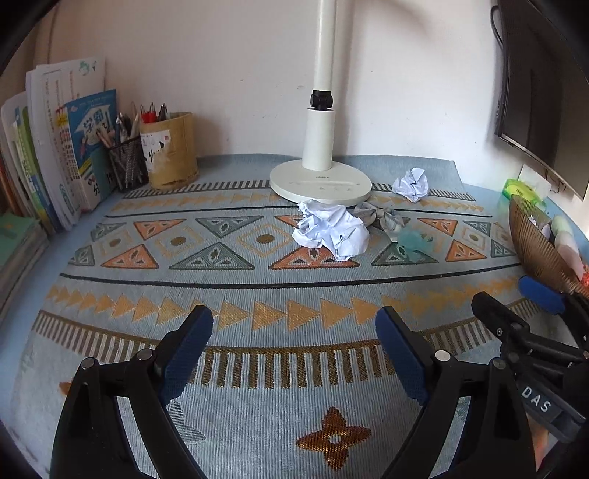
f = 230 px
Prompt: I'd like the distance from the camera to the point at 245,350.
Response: Approximately 14.4 cm

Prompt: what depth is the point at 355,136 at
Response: Approximately 38.8 cm

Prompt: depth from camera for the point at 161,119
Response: Approximately 26.4 cm

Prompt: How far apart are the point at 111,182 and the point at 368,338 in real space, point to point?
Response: Approximately 48.7 cm

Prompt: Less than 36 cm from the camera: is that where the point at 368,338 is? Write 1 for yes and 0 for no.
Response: 1

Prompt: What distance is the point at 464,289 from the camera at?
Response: Approximately 18.5 cm

